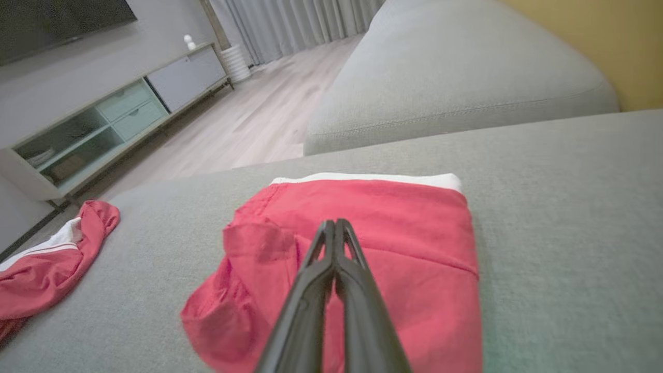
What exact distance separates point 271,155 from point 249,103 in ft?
3.793

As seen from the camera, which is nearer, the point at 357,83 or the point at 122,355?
the point at 122,355

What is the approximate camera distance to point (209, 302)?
14.0 cm

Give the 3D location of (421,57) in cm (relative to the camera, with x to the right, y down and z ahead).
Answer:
(20.1, -33.5, 56.4)

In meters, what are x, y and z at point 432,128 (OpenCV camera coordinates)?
(0.174, -0.136, 0.440)

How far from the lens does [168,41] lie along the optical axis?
2.442 m

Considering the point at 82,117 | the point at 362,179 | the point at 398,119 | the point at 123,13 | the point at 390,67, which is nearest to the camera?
the point at 362,179

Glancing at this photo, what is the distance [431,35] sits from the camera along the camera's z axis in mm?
677

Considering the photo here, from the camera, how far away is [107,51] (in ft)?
6.419

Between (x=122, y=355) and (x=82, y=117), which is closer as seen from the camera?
(x=122, y=355)

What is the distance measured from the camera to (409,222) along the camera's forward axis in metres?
0.164

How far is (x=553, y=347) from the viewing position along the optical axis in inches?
4.97

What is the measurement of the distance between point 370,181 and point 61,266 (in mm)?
406

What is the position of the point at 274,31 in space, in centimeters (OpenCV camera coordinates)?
(-73.8, -227.6, 326.6)

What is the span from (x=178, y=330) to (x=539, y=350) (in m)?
0.247

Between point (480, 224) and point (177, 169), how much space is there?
178.6cm

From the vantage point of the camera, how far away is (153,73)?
77.35 inches

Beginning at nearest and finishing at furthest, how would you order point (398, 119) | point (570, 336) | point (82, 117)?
point (570, 336) → point (398, 119) → point (82, 117)

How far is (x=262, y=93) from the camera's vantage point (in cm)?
230.4

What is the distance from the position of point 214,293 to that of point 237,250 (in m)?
0.026

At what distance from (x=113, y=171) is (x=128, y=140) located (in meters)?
0.365

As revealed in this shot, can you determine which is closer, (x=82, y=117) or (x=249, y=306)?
(x=249, y=306)

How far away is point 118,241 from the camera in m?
0.353
